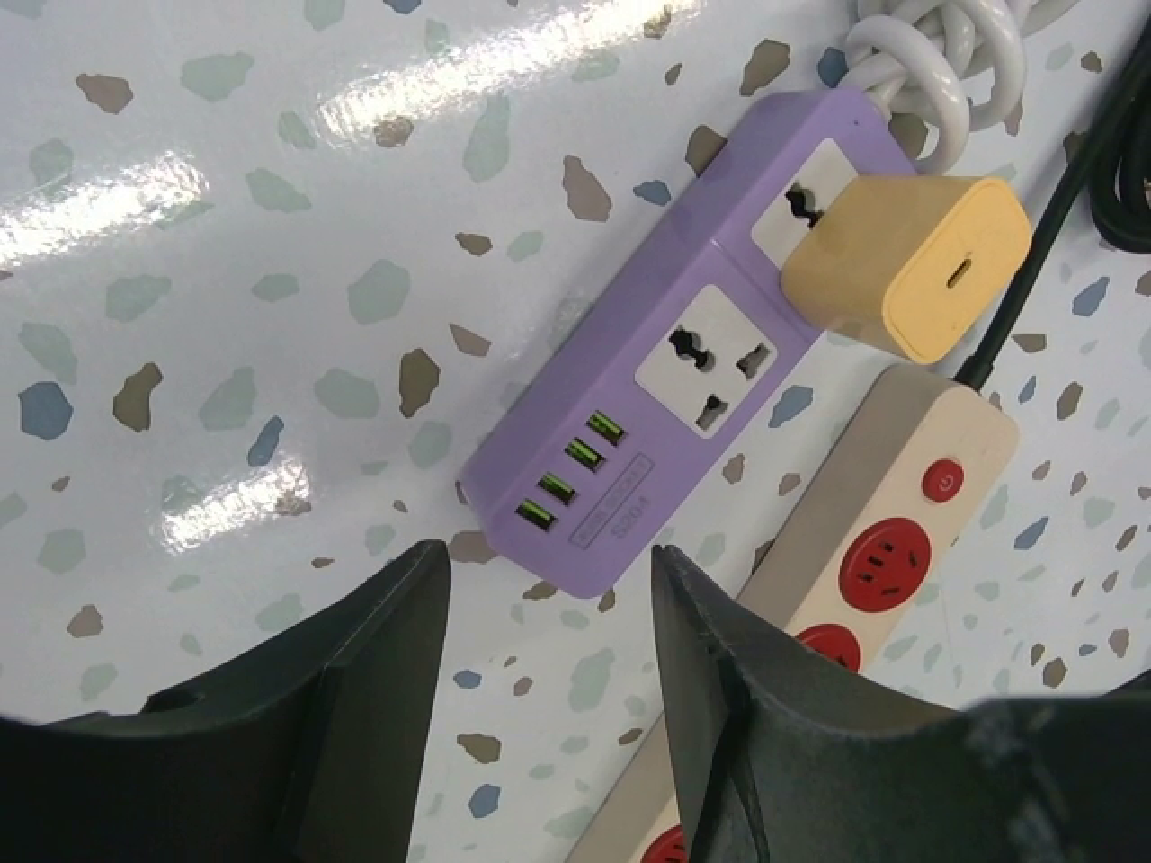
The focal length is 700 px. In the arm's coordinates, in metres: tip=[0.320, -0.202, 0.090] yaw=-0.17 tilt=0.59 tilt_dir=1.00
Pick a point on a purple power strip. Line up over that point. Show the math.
Purple power strip: at (702, 360)
Spot straight below the gripper: (508, 472)
Error right in the image ≈ 0.057 m
Error up in the image ≈ 0.029 m
Image right, in the arm's axes = (cos(yaw), sin(yaw)) = (cos(-0.17), sin(-0.17)) = (0.986, -0.169)
Image up, in the arm's axes = (-sin(yaw), cos(yaw)) = (0.169, 0.986)
Move = error right · image right + error up · image up = 0.057 · (0.986, -0.169) + 0.029 · (0.169, 0.986) = (0.061, 0.019) m
Target = tip + move = (0.320, -0.202) + (0.061, 0.019) = (0.381, -0.183) m
Length of the move = √(0.061² + 0.019²) = 0.064 m
Lined up to begin with (within 0.02 m)? 0.064 ≥ 0.02, so no
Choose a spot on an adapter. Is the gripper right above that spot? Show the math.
Adapter: at (905, 266)
Spot straight below the gripper: (508, 472)
Error right in the image ≈ 0.083 m
Error up in the image ≈ 0.059 m
Image right, in the arm's axes = (cos(yaw), sin(yaw)) = (cos(-0.17), sin(-0.17)) = (0.986, -0.169)
Image up, in the arm's axes = (-sin(yaw), cos(yaw)) = (0.169, 0.986)
Move = error right · image right + error up · image up = 0.083 · (0.986, -0.169) + 0.059 · (0.169, 0.986) = (0.092, 0.044) m
Target = tip + move = (0.320, -0.202) + (0.092, 0.044) = (0.412, -0.158) m
Length of the move = √(0.092² + 0.044²) = 0.102 m
Lined up (within 0.02 m)? 0.102 ≥ 0.02, so no
